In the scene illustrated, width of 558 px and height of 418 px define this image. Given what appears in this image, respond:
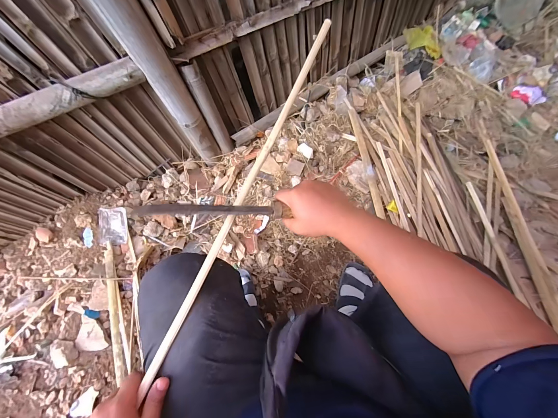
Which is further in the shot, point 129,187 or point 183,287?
point 129,187

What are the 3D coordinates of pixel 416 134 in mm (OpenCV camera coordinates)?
(463, -251, 822)

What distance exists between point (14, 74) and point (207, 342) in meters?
0.679

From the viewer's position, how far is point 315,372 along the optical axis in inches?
15.23

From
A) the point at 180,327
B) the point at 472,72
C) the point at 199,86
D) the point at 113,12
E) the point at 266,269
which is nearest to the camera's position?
the point at 180,327

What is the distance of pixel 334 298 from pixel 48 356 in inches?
34.31

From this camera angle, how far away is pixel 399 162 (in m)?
0.825

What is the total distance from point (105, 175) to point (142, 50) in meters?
0.464

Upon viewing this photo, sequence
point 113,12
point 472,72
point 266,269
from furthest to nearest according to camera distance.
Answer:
point 472,72 → point 266,269 → point 113,12

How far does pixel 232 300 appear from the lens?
1.367 ft

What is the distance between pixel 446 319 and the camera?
281 mm

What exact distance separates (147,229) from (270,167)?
0.462 metres

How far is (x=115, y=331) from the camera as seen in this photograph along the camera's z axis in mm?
709

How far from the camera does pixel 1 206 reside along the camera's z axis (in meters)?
0.723

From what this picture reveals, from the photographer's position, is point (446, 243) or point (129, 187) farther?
point (129, 187)

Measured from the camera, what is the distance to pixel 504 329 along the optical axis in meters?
0.246

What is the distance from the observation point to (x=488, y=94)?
0.910 metres

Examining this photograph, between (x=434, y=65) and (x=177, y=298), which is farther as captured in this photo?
(x=434, y=65)

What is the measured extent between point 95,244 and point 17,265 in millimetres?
268

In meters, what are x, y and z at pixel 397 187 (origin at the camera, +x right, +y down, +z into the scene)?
(0.392, -0.070, 0.803)

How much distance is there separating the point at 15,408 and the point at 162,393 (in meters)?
0.776

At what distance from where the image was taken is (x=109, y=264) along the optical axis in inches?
30.06

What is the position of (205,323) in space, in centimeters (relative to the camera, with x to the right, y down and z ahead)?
(-11.2, 17.5, 37.3)
